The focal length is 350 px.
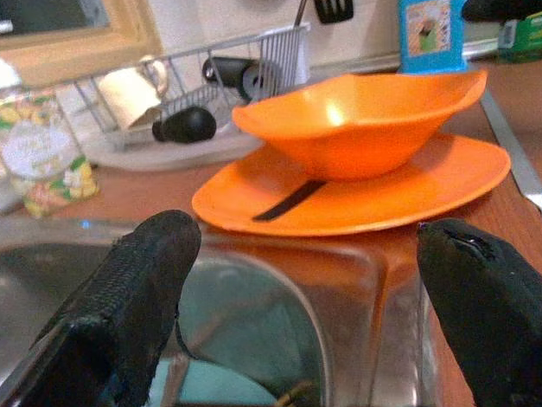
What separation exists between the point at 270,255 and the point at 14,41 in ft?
1.84

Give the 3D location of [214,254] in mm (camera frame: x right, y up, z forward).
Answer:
(-39, -35, 243)

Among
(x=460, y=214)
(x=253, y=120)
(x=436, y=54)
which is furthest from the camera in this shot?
(x=436, y=54)

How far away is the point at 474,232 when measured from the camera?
0.261ft

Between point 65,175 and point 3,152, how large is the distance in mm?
58

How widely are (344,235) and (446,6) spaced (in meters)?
0.52

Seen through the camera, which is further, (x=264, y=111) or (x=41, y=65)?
(x=41, y=65)

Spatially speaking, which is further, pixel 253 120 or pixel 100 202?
pixel 100 202

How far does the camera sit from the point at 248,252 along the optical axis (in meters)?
0.23

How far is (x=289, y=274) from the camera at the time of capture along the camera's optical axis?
8.23 inches

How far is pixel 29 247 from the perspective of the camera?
1.055 ft

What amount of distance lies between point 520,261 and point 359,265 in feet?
0.43

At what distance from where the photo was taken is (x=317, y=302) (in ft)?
0.60

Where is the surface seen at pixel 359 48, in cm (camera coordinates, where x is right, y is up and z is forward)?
(19.0, 33.5, 74.2)

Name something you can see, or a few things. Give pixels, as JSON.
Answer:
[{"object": "bowl", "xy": [357, 115]}]

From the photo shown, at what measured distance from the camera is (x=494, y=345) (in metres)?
0.07

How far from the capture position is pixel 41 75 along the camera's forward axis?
19.67 inches

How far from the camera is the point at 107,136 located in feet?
1.71
